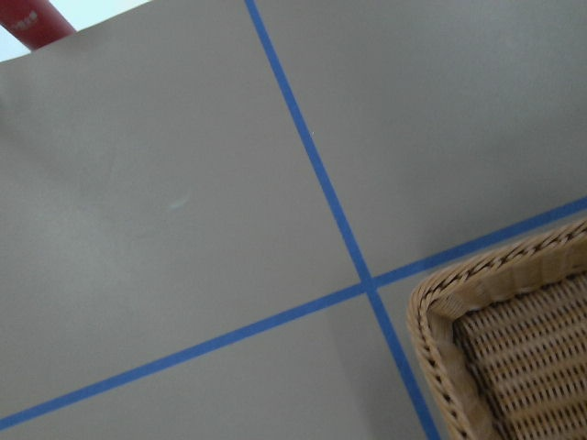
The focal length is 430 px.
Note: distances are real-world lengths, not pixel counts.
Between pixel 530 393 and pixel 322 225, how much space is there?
212 millimetres

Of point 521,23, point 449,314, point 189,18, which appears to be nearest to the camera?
point 449,314

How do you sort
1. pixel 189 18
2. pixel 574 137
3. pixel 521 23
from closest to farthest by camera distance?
pixel 574 137 < pixel 521 23 < pixel 189 18

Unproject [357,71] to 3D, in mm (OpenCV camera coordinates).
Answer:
(65, -153, 434)

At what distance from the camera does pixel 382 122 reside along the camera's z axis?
16.32 inches

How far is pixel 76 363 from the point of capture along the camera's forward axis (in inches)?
15.79

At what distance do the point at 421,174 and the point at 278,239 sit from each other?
146 mm

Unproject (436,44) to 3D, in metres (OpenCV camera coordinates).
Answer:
(0.143, -0.179, 0.428)

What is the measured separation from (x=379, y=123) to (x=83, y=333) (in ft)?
1.147

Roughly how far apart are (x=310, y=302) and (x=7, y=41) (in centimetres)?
51.0

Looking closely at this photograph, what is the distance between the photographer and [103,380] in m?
0.393

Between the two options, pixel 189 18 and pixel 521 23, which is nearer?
pixel 521 23

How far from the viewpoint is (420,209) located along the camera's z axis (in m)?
0.386

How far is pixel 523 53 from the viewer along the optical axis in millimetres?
410

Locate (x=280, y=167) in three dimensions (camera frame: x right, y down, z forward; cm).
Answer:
(-1.3, -5.4, 42.0)

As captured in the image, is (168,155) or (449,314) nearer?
(449,314)

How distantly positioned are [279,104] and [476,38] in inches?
8.15

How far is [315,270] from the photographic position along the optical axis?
38.7cm

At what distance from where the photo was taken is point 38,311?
0.422 m

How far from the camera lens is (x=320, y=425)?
0.351 meters

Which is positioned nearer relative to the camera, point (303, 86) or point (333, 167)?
point (333, 167)

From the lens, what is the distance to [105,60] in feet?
1.612

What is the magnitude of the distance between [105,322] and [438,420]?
309 mm
